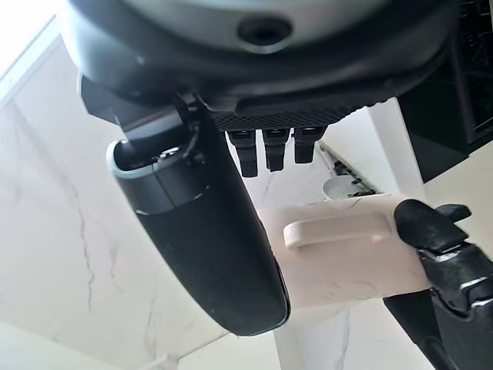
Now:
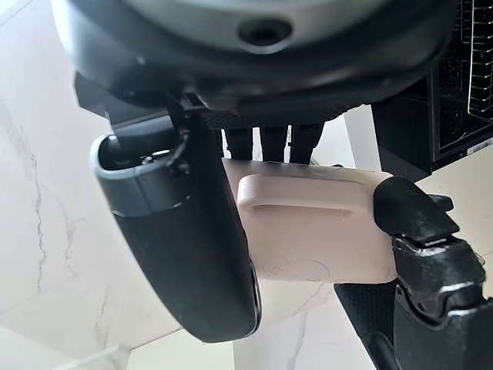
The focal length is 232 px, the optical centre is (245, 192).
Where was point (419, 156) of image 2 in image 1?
[454, 138]
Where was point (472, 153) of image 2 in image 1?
out of view
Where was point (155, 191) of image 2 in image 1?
moved
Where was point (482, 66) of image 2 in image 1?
out of view
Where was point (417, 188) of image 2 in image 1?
moved
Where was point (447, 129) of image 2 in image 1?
[479, 106]
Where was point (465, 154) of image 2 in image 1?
out of view
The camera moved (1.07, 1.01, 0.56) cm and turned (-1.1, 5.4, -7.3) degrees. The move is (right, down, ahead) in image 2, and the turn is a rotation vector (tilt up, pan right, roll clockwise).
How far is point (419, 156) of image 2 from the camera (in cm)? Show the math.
Match in image 1: (454, 138)
Lens distortion: small
With the camera's turn undone = (454, 138) rotated by (1.1, -5.4, 7.3) degrees = (423, 161)
Disparity in y = 161 - 156 = 5 px, too small to triangulate
Depth by eye ≈ 41.2 cm
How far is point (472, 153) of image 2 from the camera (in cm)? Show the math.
Match in image 1: out of view, so can't triangulate
Depth by eye ≈ 43.3 cm
